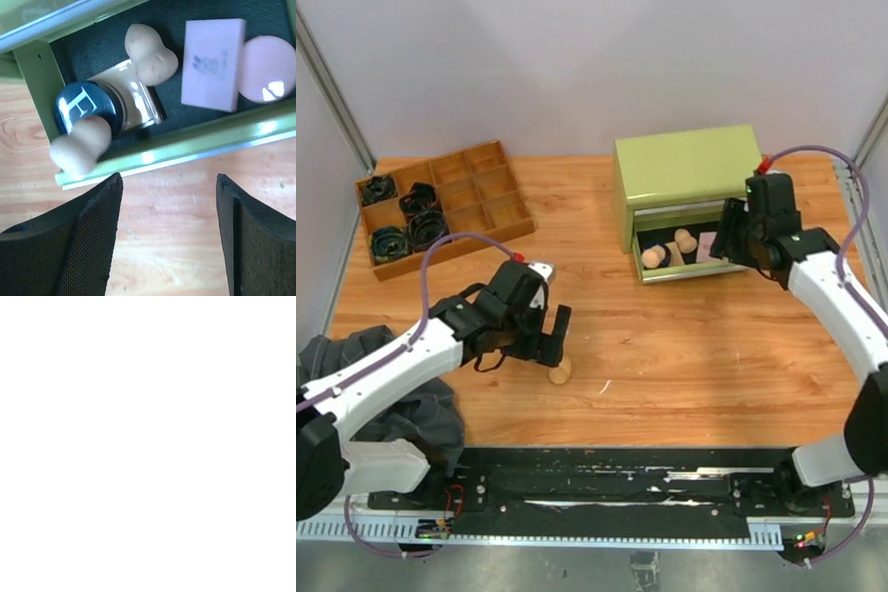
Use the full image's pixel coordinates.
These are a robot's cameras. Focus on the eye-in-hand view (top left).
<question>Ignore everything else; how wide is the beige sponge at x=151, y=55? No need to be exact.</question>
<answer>30 mm</answer>
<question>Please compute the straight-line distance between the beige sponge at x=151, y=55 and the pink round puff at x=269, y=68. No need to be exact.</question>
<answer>99 mm</answer>
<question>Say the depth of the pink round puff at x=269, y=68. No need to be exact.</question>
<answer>220 mm</answer>
